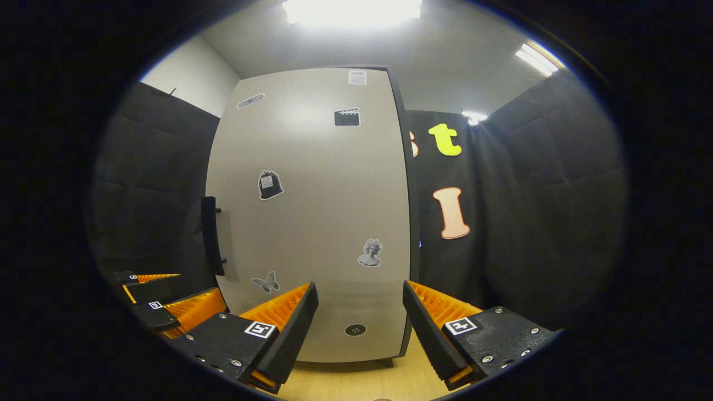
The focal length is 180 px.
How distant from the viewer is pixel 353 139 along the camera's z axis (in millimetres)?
264

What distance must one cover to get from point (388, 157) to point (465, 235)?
2.537 ft

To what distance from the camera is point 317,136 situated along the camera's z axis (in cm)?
25.3

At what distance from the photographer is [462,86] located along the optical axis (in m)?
0.891

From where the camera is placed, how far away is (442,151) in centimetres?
93.0

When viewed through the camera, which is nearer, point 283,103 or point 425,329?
point 425,329

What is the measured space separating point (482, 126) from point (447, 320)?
1.275 m

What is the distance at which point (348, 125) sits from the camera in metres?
0.266

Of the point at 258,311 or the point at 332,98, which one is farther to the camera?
the point at 332,98

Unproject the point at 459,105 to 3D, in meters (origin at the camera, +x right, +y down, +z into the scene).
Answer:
(0.798, -0.884, 1.024)

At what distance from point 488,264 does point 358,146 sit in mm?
943

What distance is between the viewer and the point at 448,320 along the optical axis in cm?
7.7

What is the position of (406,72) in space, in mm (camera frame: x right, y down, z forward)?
(415, -1259, 1059)

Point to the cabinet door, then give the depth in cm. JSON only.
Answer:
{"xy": [312, 212], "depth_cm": 23.7}

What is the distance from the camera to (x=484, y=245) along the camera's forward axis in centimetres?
75.6

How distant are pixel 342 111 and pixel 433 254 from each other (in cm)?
79.6

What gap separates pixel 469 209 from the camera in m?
0.820

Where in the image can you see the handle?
[209, 236]

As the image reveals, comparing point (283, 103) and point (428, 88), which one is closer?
point (283, 103)
